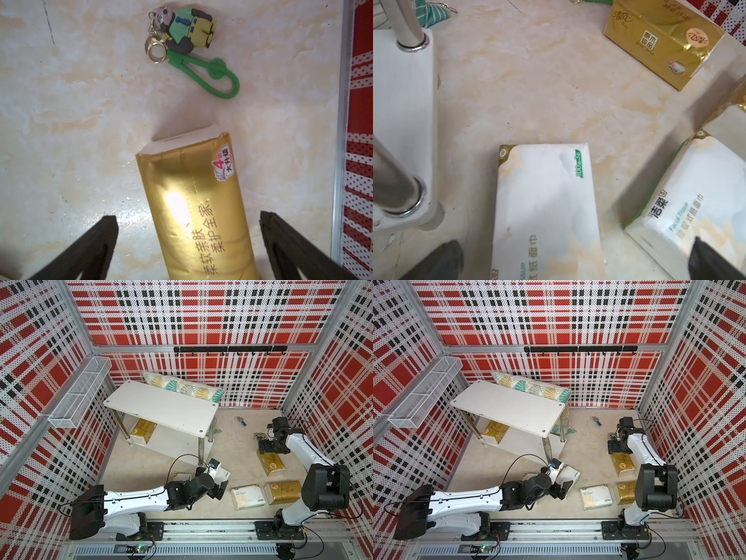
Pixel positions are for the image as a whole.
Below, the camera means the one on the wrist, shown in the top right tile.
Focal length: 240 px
Tell me which way, left or right, the TCP should go for the white tissue pack at (544, 203). Format: JSON
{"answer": "left"}

tcp to the white tissue pack at (544, 203) along the approach axis, how far
[meters] Format: JSON
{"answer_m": 0.086}

